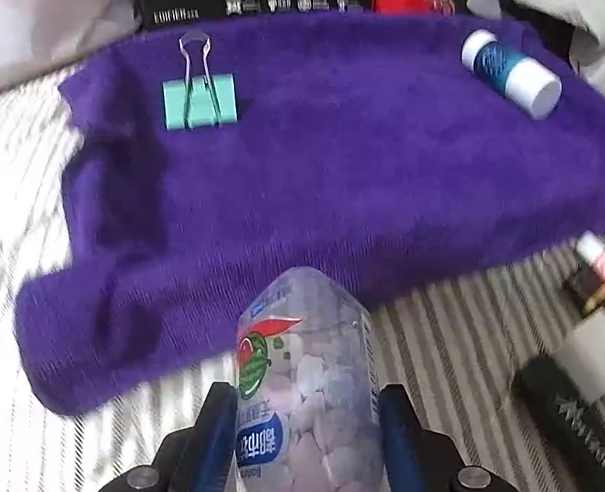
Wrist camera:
camera to pixel 297,488 distance pls
a) 26 mm
b) 46 mm
c) 83 mm
c
Is pixel 434,489 more in the foreground than pixel 47,52?
a) No
b) Yes
b
When you look at this photo, can you tell me which of the two, pixel 44,66 or pixel 517,454, is positioned farther away from the camera that took it?
a) pixel 517,454
b) pixel 44,66
b
depth from camera for pixel 259,184
a) 210 mm
b) 355 mm
a
Estimate how far from the lens pixel 477,8 is.
a) 44 mm
b) 174 mm
c) 88 mm
d) 347 mm
d
Distance of pixel 259,184 relative to pixel 44,66?
a) 244 mm
b) 80 mm
c) 140 mm
d) 46 mm
a
How long would a straight line from pixel 517,454 to pixel 434,489 be?
a) 58 mm
b) 141 mm
c) 37 mm
d) 90 mm
d
